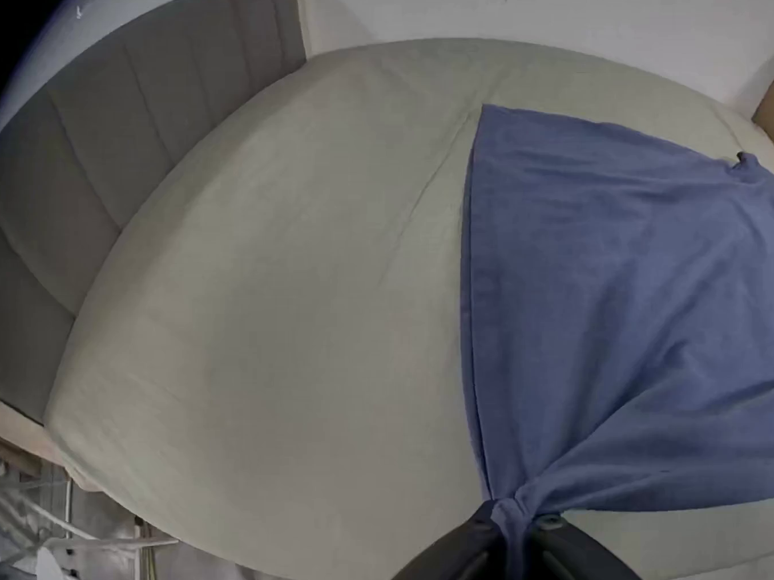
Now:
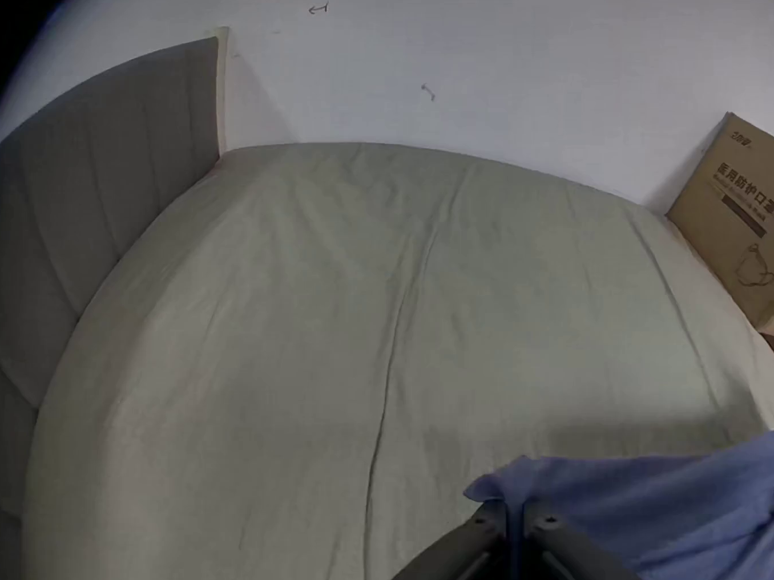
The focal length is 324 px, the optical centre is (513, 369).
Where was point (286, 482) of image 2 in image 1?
[344, 197]
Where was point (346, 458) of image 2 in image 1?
[405, 180]
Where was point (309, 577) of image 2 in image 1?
[336, 260]
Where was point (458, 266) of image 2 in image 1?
[531, 95]
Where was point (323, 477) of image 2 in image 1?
[380, 191]
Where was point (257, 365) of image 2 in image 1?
[340, 141]
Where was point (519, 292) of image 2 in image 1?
[588, 114]
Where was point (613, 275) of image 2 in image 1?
[687, 128]
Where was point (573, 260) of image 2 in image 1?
[646, 110]
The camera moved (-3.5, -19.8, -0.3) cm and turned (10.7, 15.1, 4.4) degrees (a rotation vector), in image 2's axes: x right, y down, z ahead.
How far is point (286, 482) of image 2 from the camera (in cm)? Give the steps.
Same point in image 1: (344, 197)
Lens distortion: too large to triangulate
Depth ≈ 22.4 cm
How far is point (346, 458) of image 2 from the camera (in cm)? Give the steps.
Same point in image 1: (405, 180)
Lens distortion: too large to triangulate
Depth ≈ 25.6 cm
